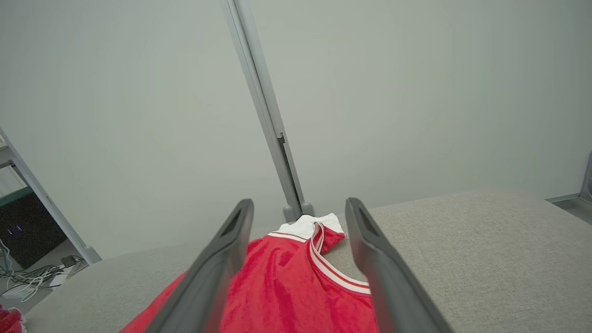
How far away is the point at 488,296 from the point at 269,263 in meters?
0.28

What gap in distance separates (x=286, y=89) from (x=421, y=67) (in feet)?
1.25

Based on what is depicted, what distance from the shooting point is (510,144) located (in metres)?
0.68

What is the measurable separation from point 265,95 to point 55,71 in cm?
69.6

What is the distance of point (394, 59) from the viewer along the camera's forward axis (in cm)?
61.8

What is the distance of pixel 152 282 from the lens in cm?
42.3

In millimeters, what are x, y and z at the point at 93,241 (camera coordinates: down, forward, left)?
(253, 1005, 914)

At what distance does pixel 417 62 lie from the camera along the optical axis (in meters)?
0.61

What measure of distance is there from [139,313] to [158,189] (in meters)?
0.61

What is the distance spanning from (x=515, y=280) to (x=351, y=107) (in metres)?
0.56

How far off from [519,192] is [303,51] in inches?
23.37

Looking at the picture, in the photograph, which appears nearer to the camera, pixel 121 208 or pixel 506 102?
pixel 506 102

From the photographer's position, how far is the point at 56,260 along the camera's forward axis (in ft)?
5.25

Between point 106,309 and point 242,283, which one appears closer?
point 242,283

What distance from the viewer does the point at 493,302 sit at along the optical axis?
235 millimetres

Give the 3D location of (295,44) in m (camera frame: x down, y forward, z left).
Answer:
(-0.389, 0.624, 0.001)

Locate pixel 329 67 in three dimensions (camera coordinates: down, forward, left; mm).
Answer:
(-333, 640, -94)

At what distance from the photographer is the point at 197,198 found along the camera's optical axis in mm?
864

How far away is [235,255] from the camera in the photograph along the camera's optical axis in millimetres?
83

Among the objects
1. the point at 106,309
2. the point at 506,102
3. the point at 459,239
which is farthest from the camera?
the point at 506,102

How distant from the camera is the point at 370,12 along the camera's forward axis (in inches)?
22.74

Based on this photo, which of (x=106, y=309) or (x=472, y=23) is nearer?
(x=106, y=309)

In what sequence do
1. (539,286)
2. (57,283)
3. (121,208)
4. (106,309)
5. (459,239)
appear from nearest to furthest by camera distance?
(539,286), (459,239), (106,309), (121,208), (57,283)
